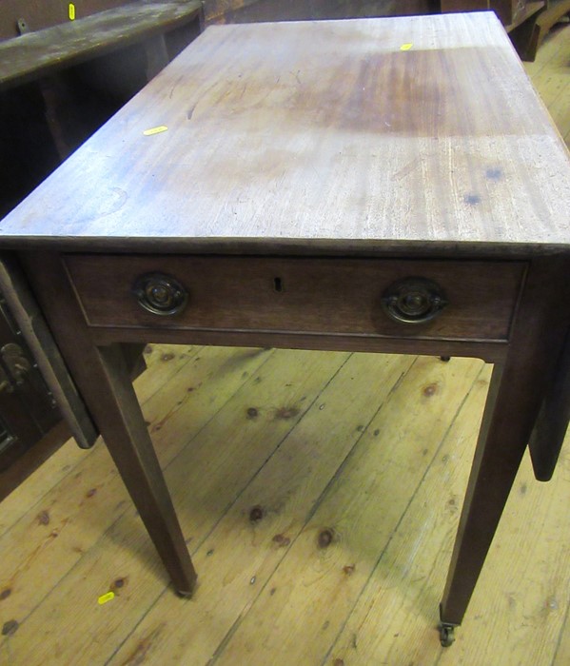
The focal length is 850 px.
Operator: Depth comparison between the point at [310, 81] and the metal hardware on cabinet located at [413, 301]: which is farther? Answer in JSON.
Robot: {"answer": "point at [310, 81]"}
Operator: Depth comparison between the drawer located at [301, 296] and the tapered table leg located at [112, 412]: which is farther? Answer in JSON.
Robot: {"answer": "tapered table leg"}
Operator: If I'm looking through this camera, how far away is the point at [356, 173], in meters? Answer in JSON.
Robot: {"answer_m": 0.926}
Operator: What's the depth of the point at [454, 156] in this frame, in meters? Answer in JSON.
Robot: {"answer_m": 0.937}
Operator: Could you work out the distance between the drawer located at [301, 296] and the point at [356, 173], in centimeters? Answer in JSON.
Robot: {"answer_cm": 15.0}
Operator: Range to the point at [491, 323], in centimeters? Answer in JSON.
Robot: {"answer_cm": 87.7}
